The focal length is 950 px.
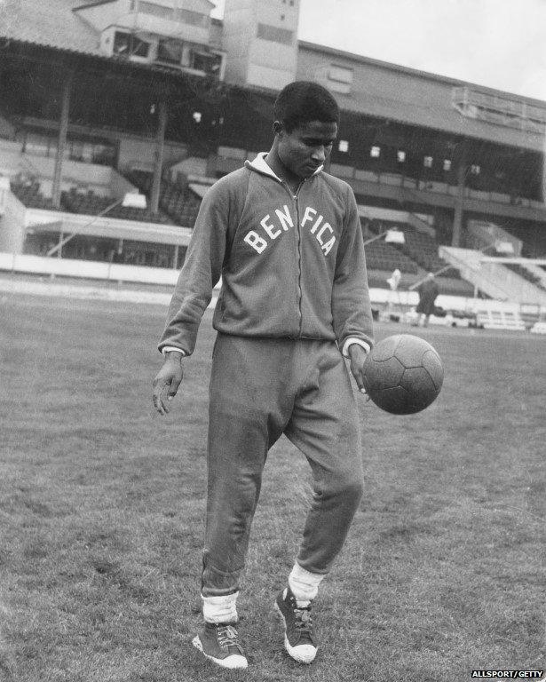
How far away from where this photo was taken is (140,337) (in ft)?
48.9

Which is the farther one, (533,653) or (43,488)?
(43,488)

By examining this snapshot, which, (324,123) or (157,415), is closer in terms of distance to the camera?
(324,123)

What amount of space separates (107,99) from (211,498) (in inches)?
1414

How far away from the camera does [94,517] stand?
5012 millimetres

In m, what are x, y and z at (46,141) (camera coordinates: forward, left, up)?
(37.75, 8.96, 7.89)

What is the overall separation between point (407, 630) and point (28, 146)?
119 feet

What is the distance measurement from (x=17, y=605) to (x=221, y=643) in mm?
887

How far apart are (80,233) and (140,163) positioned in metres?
7.30

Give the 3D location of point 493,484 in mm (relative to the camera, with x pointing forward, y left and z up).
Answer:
(6363, -1469, -956)

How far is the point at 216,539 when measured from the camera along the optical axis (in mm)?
3348

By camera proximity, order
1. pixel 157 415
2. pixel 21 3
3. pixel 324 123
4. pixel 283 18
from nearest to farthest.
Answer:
pixel 324 123
pixel 157 415
pixel 21 3
pixel 283 18

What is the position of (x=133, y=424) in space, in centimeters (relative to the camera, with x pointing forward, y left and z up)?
(799, 117, -70)

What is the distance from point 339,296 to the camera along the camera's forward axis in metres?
3.59

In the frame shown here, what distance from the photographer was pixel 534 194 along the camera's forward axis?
162 feet

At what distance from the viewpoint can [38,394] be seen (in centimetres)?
912

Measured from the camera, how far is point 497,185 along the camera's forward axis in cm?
4822

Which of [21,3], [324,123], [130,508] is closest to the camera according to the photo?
[324,123]

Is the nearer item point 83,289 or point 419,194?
point 83,289

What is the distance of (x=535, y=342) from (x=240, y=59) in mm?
19633

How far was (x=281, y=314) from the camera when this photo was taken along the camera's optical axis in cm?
331

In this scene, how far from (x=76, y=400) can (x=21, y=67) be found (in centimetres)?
2832

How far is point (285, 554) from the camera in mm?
4566
